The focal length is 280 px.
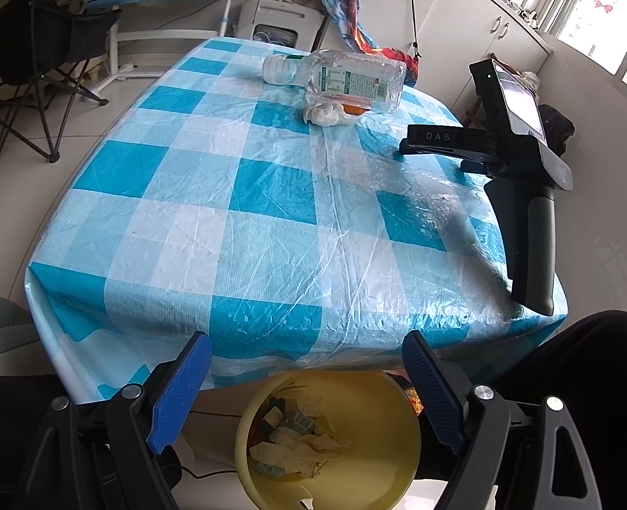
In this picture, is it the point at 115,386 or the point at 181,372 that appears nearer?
the point at 181,372

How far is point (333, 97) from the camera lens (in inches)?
10.54

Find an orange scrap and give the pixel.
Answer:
(355, 109)

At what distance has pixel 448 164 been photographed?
12.18 inches

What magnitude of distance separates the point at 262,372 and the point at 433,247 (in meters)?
0.16

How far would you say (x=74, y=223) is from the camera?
0.385 ft

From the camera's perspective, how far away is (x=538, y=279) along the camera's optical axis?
158 mm

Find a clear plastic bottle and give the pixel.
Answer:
[344, 79]

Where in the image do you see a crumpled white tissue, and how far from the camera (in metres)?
(328, 113), 0.247 metres

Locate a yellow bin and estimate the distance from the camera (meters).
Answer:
(398, 460), 0.278 meters

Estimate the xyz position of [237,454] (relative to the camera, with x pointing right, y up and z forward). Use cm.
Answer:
(-7.3, -19.4, 21.5)

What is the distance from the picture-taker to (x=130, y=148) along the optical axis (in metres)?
0.16

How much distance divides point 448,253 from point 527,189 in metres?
0.08

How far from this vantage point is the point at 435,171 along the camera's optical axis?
0.932 feet

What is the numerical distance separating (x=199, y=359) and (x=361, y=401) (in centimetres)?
33.5

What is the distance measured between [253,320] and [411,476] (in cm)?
29.1

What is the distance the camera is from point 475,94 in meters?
1.17

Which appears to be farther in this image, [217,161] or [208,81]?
[208,81]

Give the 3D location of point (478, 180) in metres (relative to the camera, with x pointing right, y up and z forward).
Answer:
(0.220, 0.099, 0.317)

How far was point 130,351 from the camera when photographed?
0.15m

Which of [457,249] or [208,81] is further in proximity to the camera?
[208,81]
